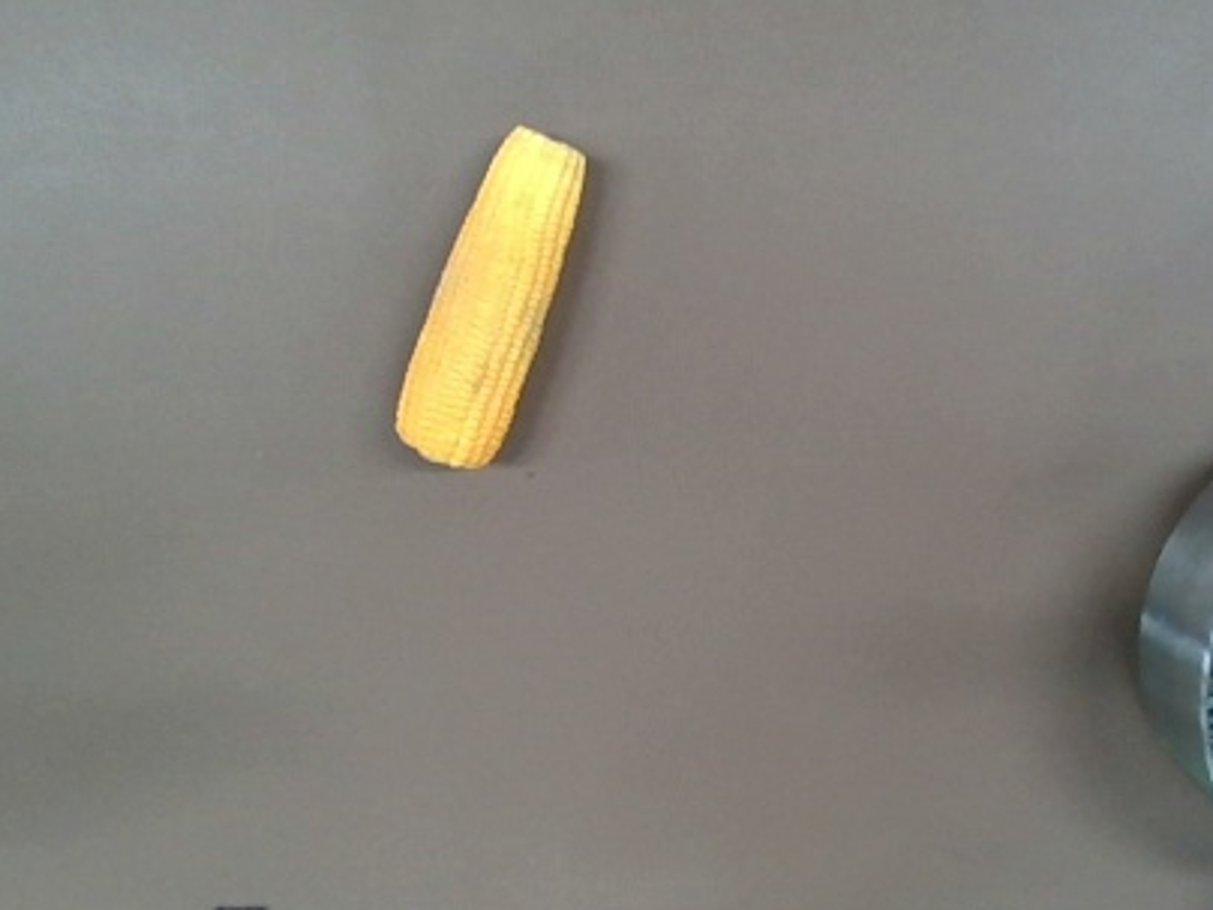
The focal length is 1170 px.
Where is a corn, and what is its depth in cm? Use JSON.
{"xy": [475, 343], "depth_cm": 51.7}
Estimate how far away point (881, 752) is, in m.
0.62
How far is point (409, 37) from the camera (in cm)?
52.3
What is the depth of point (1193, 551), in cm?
56.3
